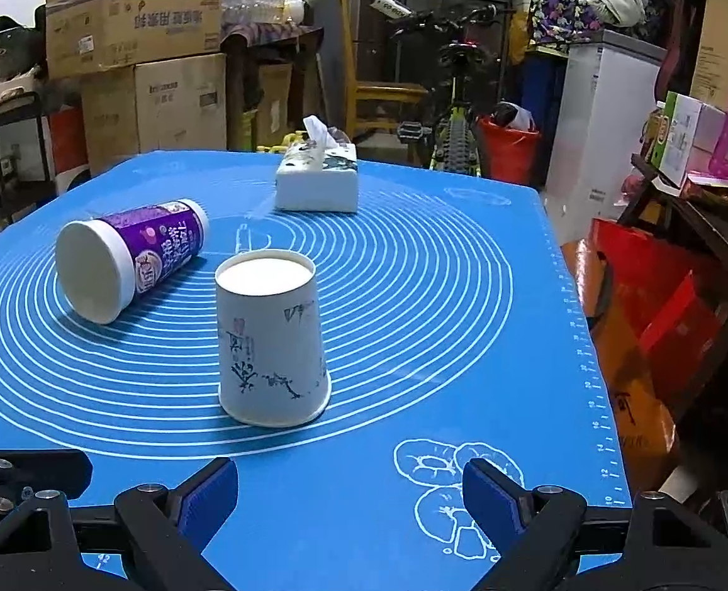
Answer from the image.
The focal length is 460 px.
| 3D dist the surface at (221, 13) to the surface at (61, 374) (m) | 1.317 |
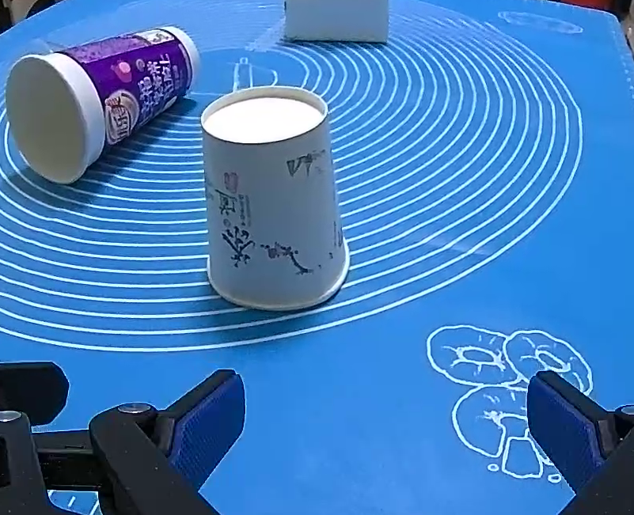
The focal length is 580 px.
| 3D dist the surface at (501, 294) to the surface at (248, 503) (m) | 0.142 |
